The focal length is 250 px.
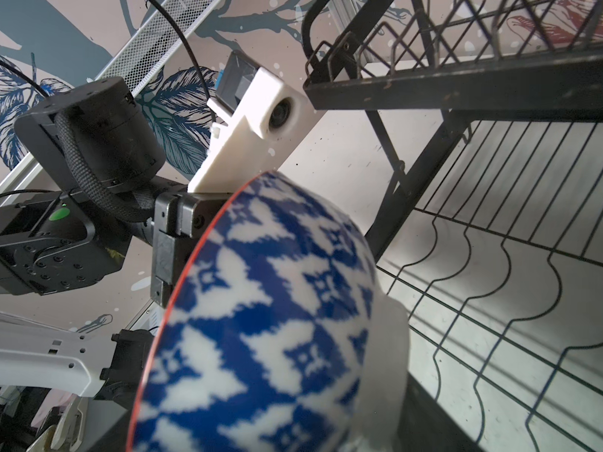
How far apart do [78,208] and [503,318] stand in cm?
36.2

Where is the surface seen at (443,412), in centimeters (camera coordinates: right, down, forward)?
(3.7, 4.6, 7.0)

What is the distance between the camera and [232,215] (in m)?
0.065

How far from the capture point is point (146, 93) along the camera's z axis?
0.499m

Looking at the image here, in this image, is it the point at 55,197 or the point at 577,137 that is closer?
the point at 55,197

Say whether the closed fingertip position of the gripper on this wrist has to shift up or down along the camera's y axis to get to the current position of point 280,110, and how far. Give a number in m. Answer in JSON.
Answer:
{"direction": "up", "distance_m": 0.113}

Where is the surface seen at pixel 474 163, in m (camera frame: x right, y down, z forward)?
(0.214, -0.073, 0.329)

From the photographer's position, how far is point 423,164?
0.329 meters

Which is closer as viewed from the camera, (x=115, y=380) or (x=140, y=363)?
(x=115, y=380)

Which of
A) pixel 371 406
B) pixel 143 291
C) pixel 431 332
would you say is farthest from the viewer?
pixel 143 291

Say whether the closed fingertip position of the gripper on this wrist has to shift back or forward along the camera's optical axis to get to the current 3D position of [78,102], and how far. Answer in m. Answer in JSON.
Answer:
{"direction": "forward", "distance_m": 0.048}

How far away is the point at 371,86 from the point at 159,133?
0.545m

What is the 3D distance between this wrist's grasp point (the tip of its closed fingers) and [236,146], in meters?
0.118

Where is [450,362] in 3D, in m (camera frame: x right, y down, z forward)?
(0.142, 0.123, 0.257)

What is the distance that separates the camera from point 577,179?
25.9 centimetres

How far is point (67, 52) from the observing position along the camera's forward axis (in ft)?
1.368

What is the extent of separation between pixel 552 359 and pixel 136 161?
13.69 inches

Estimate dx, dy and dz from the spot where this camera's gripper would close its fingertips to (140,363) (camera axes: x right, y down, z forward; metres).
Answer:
(-0.225, 0.135, 0.258)

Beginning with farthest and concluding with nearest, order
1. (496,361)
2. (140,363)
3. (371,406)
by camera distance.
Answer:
(140,363)
(496,361)
(371,406)

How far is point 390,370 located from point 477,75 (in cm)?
10.5

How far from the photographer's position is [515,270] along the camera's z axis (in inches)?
9.90

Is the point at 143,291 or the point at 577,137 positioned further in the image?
the point at 143,291

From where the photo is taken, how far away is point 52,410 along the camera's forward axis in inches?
23.40

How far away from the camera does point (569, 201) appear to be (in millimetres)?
254

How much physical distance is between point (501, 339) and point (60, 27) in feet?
2.399

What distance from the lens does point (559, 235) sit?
9.65 inches

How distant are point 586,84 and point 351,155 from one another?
17.42 inches
